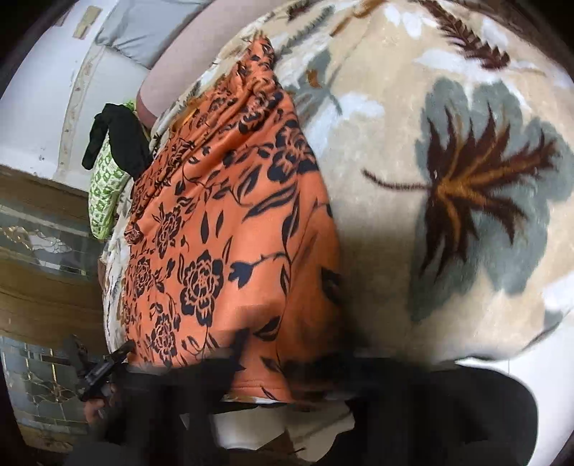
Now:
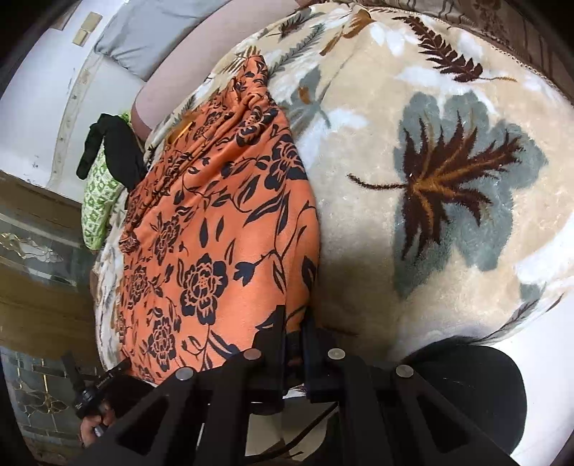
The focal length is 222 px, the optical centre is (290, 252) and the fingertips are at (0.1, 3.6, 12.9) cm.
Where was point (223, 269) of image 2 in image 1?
[220, 268]
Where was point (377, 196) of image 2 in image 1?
[396, 198]
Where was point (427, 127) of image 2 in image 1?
[454, 118]
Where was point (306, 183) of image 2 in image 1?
[317, 177]
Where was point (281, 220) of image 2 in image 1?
[288, 218]
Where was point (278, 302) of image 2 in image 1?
[277, 310]
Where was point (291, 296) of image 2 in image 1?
[293, 306]
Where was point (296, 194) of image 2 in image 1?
[305, 189]
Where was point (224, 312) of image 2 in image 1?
[220, 314]
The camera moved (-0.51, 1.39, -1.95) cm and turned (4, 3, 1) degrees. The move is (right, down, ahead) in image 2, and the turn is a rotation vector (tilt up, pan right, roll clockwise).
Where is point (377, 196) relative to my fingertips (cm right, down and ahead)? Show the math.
In image 1: (396, 198)
Lens distortion: noticeable, but triangulation still works here
Without the rotation = (396, 198) rotated by (-4, -3, -1) degrees = (380, 214)
Disparity in y = 214 - 196 = 18 px
Pixels from centre = 214 - 252 = -38 px
Depth = (focal length × move down - pixels from centre × move ahead) / disparity = (222 × 1.39 - (-38) × (-1.95)) / 18 = (308.58 - 74.1) / 18 = 234.48 / 18 = 13.0 cm
Right of the camera ≈ 5.6 cm
Down from the camera ≈ -3.6 cm
Offset = (right, down, depth) - fingertips = (5.6, -3.6, 13.0) - (0.1, 3.6, 12.9) = (5.5, -7.2, 0.1) cm
Between the fingers? no
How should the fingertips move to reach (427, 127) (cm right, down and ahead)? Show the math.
In image 1: (454, 118)
Lens distortion: too large to triangulate
Depth by eye ≈ 11.9 cm
Right of the camera ≈ 9.9 cm
Down from the camera ≈ -9.1 cm
Offset = (right, down, depth) - fingertips = (9.9, -9.1, 11.9) - (0.1, 3.6, 12.9) = (9.8, -12.7, -1.0) cm
Between the fingers? no
